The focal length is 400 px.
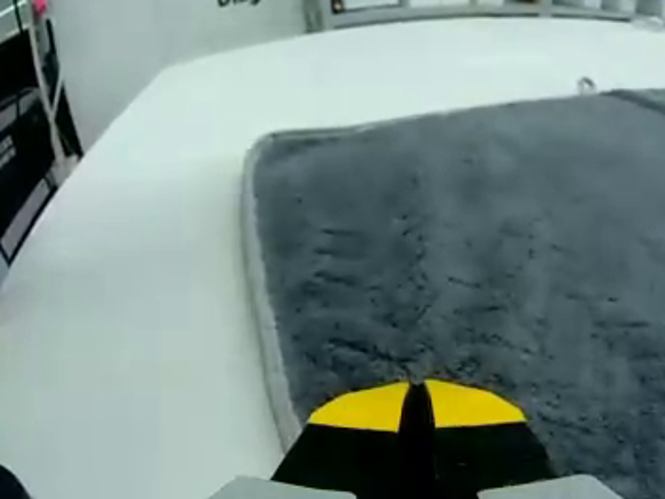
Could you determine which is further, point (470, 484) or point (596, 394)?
point (596, 394)

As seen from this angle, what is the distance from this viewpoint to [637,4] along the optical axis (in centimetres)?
230.4

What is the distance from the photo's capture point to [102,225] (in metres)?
0.256

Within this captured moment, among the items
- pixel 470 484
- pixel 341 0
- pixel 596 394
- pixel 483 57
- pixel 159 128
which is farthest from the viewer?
pixel 341 0

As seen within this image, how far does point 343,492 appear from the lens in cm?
6.6

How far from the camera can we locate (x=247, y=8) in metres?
2.210

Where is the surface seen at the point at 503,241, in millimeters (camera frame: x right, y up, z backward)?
(80, 3, -177)

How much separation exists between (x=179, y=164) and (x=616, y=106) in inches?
16.33

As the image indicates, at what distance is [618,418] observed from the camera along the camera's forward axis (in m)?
0.095

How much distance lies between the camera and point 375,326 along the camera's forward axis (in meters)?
0.151

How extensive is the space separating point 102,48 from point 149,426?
269.5 cm

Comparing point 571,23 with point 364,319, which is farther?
point 571,23

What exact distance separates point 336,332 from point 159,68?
8.719ft

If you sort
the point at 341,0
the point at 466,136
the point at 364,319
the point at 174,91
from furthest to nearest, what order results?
the point at 341,0 > the point at 174,91 > the point at 466,136 > the point at 364,319

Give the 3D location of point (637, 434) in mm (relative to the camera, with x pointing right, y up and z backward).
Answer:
(91, -63, -89)

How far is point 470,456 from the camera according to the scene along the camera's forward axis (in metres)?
0.072

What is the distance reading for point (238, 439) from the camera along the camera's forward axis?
4.78 inches

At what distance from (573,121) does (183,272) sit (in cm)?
31.1

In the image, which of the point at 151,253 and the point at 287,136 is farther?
the point at 287,136

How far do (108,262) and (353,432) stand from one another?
194mm

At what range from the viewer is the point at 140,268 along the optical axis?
0.679 ft

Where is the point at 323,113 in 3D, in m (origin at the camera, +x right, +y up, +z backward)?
(-0.012, 0.128, -0.366)

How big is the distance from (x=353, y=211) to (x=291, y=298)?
0.068 m
